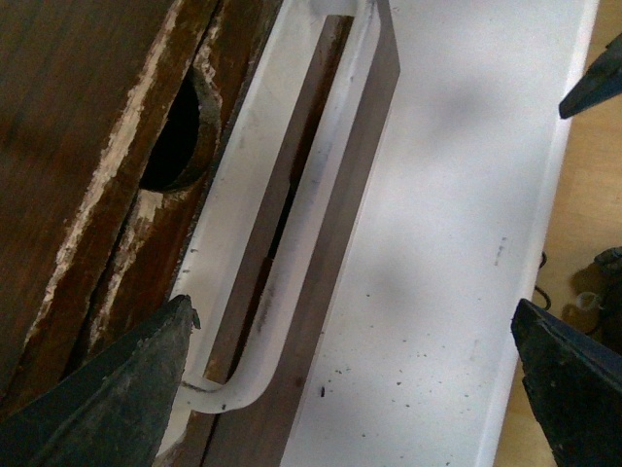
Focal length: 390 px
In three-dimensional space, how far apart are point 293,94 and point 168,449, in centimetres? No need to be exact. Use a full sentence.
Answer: The straight-line distance between point 293,94 and point 168,449 is 15 cm.
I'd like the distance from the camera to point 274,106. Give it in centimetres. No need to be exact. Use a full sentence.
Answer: Looking through the camera, point 274,106 is about 16 cm away.
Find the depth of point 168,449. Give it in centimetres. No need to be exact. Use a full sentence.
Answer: Point 168,449 lies at roughly 14 cm from the camera.
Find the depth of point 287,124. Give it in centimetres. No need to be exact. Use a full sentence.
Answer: Point 287,124 lies at roughly 17 cm from the camera.
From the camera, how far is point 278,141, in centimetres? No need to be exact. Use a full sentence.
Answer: The camera is separated from point 278,141 by 17 cm.
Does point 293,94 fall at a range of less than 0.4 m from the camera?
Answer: yes
